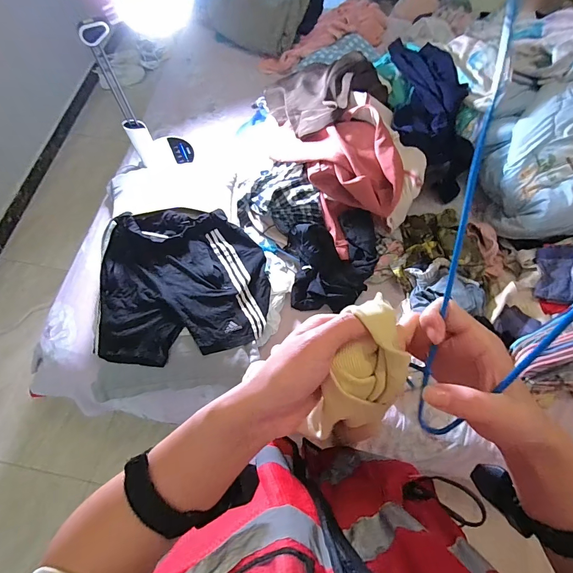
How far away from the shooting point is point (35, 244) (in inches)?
56.50

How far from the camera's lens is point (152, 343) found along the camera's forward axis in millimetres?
845

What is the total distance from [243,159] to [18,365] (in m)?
1.237

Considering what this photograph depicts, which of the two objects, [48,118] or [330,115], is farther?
[48,118]

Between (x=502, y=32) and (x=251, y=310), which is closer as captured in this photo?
(x=251, y=310)

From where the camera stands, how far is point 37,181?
5.287ft

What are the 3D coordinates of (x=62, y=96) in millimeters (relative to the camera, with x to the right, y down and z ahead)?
(-1057, -896, 1626)

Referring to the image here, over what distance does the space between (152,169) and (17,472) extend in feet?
3.856

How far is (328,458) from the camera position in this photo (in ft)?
1.722

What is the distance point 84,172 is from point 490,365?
163.6 cm

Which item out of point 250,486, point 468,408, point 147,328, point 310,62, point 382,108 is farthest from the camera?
point 310,62

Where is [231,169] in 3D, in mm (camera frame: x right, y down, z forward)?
(-175, -376, 1105)

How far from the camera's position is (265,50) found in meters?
1.288

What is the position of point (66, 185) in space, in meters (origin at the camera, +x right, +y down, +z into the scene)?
(-0.899, -0.413, 1.411)

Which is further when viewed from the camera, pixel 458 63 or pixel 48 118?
pixel 48 118

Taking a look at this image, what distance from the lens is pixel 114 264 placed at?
88.6cm

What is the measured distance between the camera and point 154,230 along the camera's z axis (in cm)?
96.5

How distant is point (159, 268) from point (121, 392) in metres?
0.341

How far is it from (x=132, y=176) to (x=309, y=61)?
29.87 inches

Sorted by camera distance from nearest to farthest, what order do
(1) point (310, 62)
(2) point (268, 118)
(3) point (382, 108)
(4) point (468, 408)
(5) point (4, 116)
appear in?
(4) point (468, 408) < (3) point (382, 108) < (2) point (268, 118) < (1) point (310, 62) < (5) point (4, 116)

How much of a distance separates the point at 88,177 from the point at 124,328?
0.920 metres

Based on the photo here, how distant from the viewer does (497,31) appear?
1.138 metres

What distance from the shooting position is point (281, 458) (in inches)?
17.45
